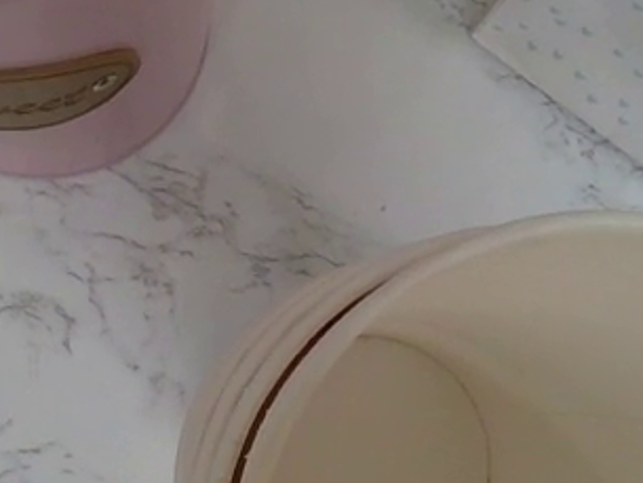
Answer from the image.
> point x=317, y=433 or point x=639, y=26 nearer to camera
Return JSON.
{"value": "point x=317, y=433"}
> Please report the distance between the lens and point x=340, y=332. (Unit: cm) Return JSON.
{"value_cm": 8.8}
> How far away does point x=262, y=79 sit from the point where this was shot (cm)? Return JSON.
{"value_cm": 27.3}
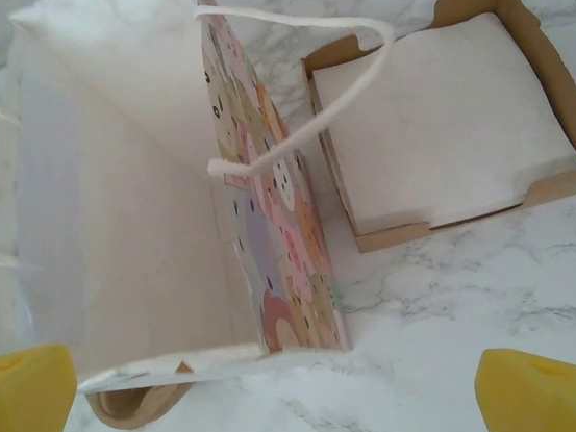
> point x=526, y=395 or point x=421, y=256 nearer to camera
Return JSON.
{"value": "point x=526, y=395"}
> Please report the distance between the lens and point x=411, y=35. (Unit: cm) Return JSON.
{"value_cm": 43.0}
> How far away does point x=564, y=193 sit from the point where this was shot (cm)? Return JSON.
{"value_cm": 36.2}
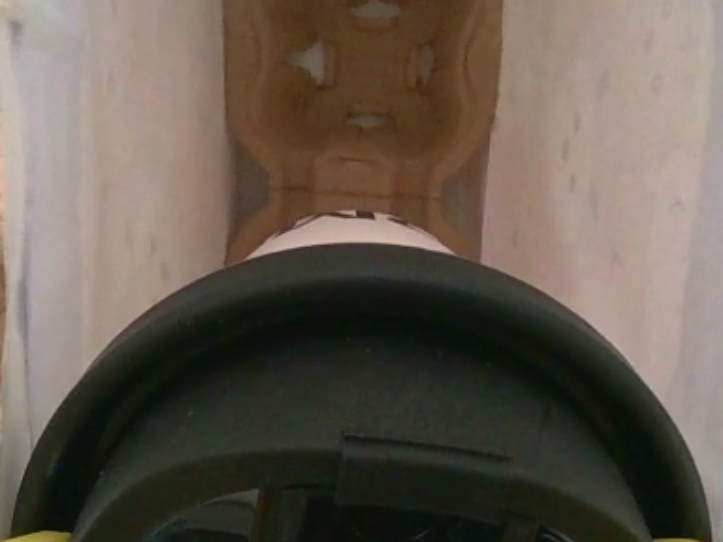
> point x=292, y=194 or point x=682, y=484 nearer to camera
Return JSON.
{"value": "point x=682, y=484"}
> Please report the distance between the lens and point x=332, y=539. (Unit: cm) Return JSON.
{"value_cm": 7.3}
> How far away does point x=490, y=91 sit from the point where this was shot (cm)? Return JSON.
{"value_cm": 29.3}
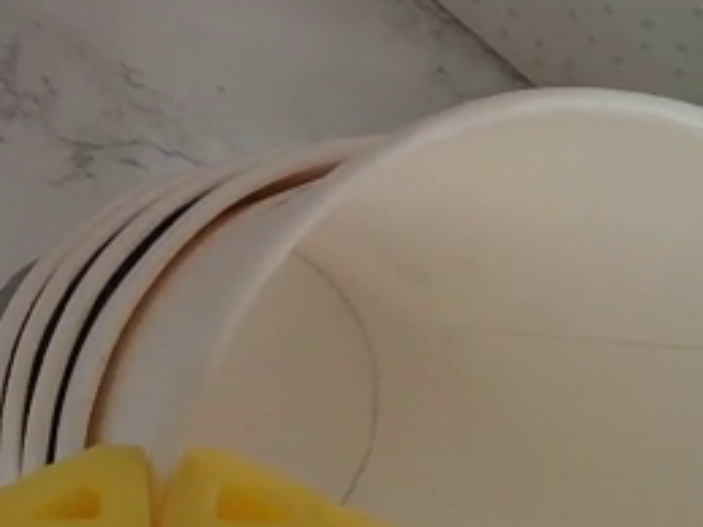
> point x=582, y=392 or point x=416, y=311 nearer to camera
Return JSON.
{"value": "point x=582, y=392"}
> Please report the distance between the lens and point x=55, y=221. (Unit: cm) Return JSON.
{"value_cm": 27.4}
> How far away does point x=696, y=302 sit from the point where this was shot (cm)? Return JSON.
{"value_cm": 13.9}
